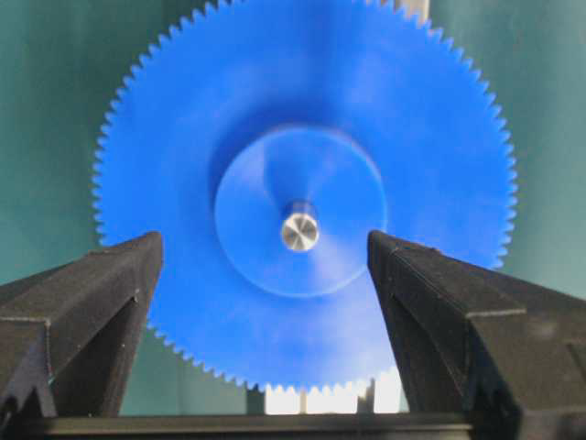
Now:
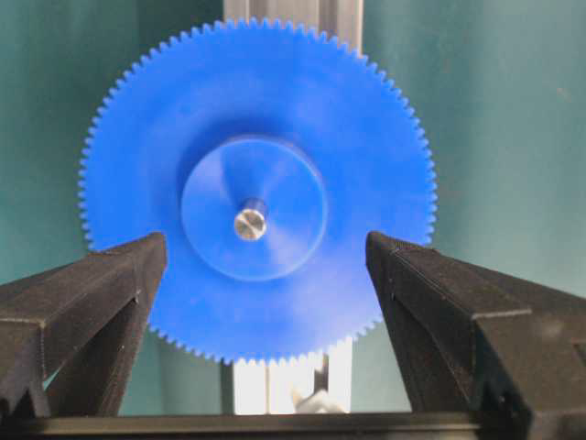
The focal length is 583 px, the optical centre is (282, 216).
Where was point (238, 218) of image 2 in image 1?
[286, 225]
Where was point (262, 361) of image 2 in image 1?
[301, 389]
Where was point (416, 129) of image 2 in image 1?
[496, 119]
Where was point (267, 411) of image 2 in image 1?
out of view
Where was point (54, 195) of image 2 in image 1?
[63, 195]
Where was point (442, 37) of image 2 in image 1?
[515, 13]
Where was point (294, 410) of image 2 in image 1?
out of view
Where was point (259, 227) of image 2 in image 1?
[311, 236]
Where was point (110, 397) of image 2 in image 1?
on the gripper
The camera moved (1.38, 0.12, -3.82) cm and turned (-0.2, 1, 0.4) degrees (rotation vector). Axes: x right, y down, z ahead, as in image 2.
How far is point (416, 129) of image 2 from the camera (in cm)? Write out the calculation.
Same point in image 1: (496, 119)
Lens distortion: small
Corrected for the turn = (496, 119) rotated by (0.2, -1, -0.4) degrees = (484, 116)
Shift in x = 484 − 416 = 68 px
Pixels from centre = 484 − 282 = 202 px
Depth = (focal length × move right − pixels from centre × move ahead) / shift = (583 × 1.38 − 202 × (-3.82)) / 68 = (804.54 − (-771.64)) / 68 = 1576.18 / 68 = 23.2 cm
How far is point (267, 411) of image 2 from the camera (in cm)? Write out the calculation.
Same point in image 1: out of view, so can't triangulate
Depth by eye ≈ 30.5 cm
